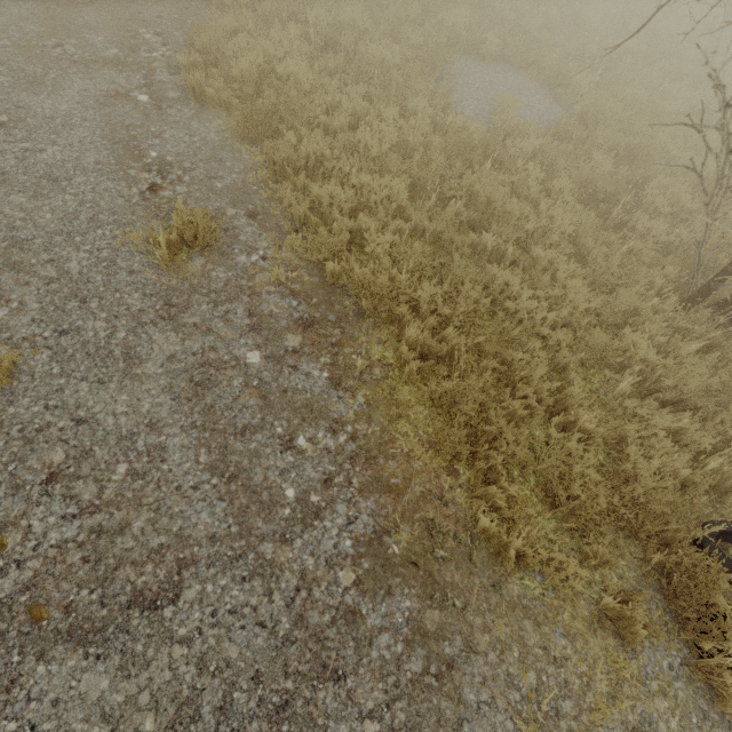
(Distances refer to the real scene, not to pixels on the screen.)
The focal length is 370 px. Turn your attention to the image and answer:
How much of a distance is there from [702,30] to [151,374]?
1378 cm

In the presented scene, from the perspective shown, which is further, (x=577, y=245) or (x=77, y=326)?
(x=577, y=245)

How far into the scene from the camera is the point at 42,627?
2525mm

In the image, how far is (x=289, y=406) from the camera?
3.63 m

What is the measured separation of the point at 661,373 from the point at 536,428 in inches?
76.7

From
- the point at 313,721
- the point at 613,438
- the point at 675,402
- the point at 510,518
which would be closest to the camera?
the point at 313,721

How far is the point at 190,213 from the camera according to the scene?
13.8 ft

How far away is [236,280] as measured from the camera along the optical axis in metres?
4.27

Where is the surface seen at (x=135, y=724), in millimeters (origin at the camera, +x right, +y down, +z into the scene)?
(-1478, 2300, 2348)

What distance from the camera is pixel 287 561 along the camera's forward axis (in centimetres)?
298

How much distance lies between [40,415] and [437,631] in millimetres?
3769

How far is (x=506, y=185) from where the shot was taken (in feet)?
19.1

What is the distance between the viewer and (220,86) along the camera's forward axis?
19.5ft

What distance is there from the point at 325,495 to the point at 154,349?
2.23 m

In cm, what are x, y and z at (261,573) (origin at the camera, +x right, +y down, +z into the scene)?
(-83, 165, 290)

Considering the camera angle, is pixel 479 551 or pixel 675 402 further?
pixel 675 402

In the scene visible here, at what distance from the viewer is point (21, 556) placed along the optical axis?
8.82 feet

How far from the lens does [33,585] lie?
103 inches

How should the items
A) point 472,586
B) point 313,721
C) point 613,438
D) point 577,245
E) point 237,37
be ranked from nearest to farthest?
point 313,721, point 472,586, point 613,438, point 577,245, point 237,37

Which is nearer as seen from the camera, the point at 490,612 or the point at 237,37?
the point at 490,612

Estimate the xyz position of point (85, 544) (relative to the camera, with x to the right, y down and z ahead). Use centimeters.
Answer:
(-214, 136, 279)

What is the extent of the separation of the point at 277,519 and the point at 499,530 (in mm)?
1908

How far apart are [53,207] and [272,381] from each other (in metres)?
3.45
